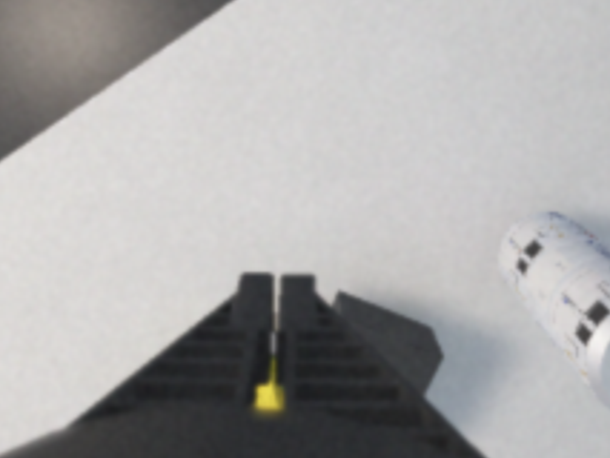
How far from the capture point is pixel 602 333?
0.905 ft

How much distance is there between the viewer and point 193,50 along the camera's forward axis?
1.214 feet

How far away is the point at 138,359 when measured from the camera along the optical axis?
1.396ft

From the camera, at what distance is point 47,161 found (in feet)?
1.276

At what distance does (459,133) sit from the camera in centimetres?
38.4

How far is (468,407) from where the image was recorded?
43.5 centimetres

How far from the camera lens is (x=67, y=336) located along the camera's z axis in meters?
0.421

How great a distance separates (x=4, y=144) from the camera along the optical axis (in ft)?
3.874
